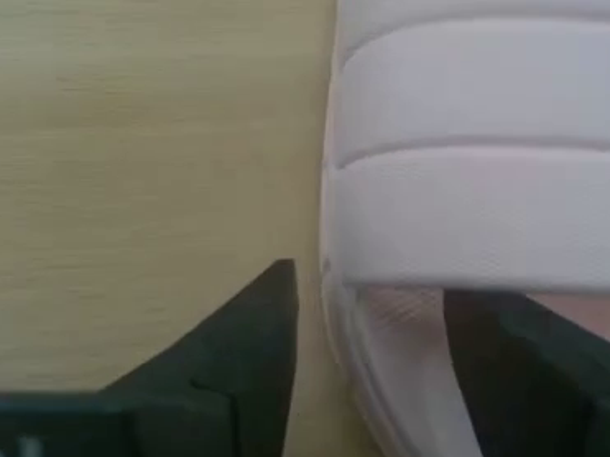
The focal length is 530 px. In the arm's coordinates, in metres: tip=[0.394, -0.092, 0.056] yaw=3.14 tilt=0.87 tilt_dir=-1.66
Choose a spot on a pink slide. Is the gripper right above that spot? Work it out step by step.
Pink slide: pixel (584, 152)
Spot straight below the gripper: (366, 298)
Gap right in the image ≈ 0.033 m
Gap up in the image ≈ 0.016 m
Image right, in the arm's axes = (cos(yaw), sin(yaw)) = (cos(3.14), sin(3.14)) = (-1.000, 0.002)
Image up, in the arm's axes = (-sin(yaw), cos(yaw)) = (-0.002, -1.000)
Move = gap right × image right + gap up × image up = 0.033 × (-1.000, 0.002) + 0.016 × (-0.002, -1.000) = (-0.033, -0.016) m
Target = tip + move = (0.394, -0.092) + (-0.033, -0.016) = (0.361, -0.108) m
Distance to move = √((-0.033)² + (-0.016)²) = 0.037 m
Lined up (within 0.02 m)? 0.037 ≥ 0.02, so no
